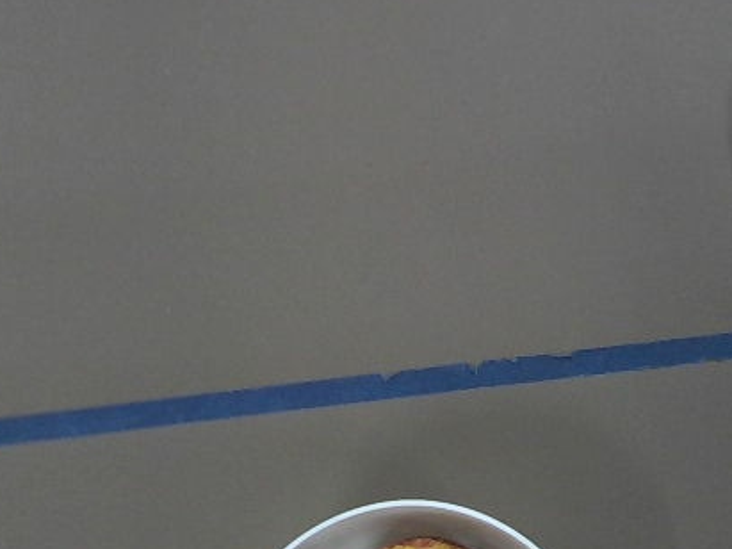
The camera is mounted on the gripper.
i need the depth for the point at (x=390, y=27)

31.7 cm

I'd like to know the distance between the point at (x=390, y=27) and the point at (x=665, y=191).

12.0 cm

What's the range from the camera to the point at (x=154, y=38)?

32.2 cm

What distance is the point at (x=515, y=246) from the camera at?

29.9 cm

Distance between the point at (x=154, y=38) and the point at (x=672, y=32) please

19.7 cm

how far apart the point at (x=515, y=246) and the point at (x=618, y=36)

9.1 cm

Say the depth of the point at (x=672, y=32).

31.0 cm

